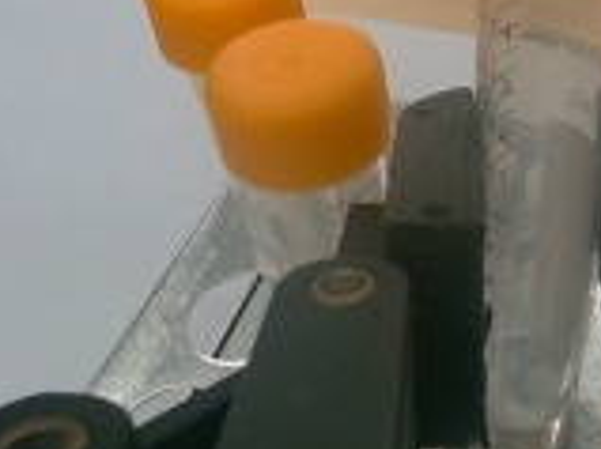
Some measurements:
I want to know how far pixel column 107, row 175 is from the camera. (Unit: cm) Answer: 28.5
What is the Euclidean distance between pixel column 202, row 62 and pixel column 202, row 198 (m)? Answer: 0.157
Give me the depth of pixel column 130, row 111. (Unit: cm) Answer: 30.8
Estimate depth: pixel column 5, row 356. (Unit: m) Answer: 0.239
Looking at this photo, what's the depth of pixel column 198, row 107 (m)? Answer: 0.305
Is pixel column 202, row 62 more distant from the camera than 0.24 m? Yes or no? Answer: No
